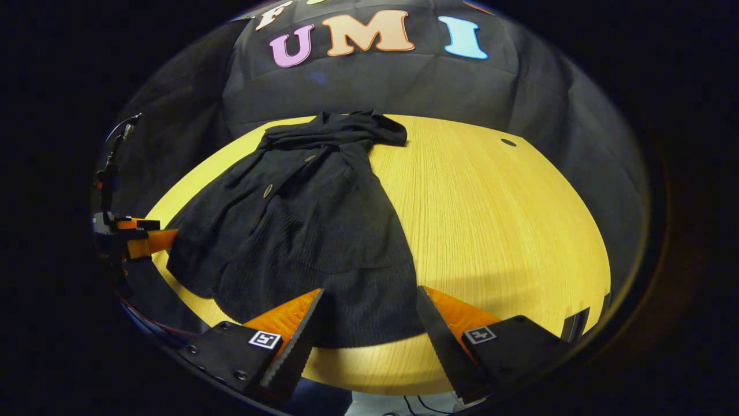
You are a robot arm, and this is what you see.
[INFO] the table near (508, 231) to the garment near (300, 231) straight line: 23 cm
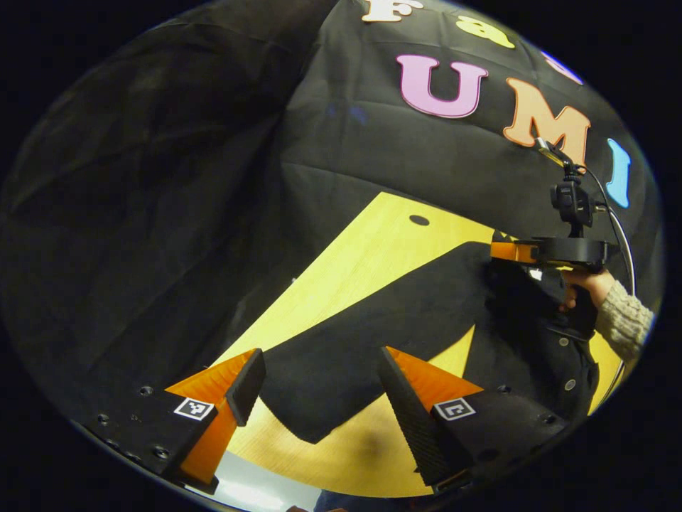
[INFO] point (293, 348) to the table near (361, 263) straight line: 19 cm
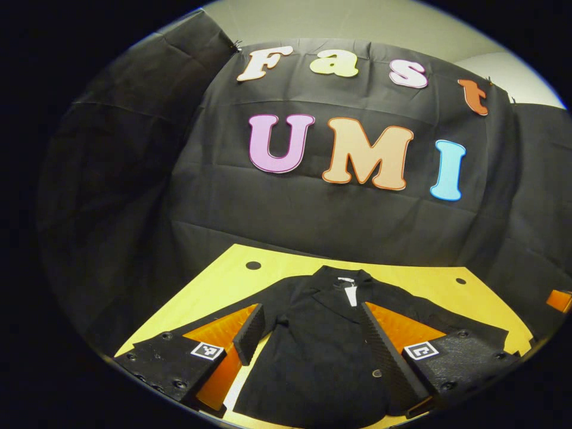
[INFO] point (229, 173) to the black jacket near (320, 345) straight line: 81 cm
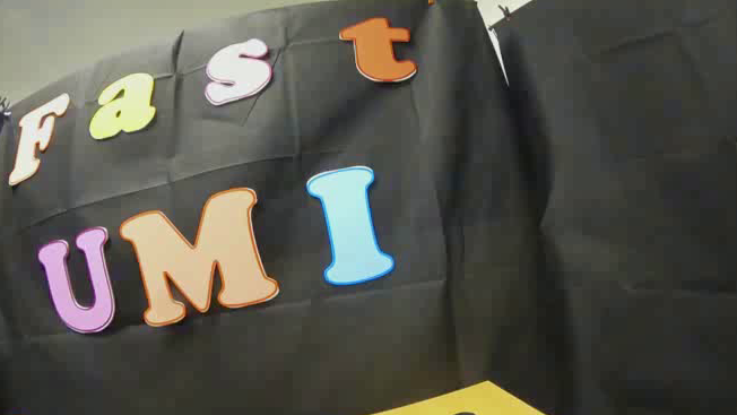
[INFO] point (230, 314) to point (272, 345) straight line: 13 cm
